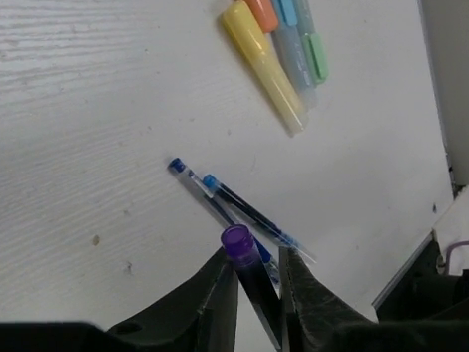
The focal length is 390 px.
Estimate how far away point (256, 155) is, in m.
0.325
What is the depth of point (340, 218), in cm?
41.2
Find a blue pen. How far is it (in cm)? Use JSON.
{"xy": [176, 166], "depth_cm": 26.3}
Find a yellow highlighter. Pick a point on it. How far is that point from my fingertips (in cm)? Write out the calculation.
Where the fingertips would meet: at (257, 253), depth ≈ 14.9 cm
Yellow highlighter: at (237, 18), depth ≈ 29.1 cm
Ahead = object depth - fingertip depth = 29.1 - 14.9 = 14.2 cm
Right of the fingertips ≈ -2.1 cm
Down from the fingertips ≈ -16.1 cm
Straight-line distance = √(ahead² + right² + down²) = √(14.2² + (-2.1)² + (-16.1)²) = 21.6 cm
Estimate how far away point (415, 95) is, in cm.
56.4
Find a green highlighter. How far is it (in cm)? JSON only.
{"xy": [313, 48], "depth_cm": 35.8}
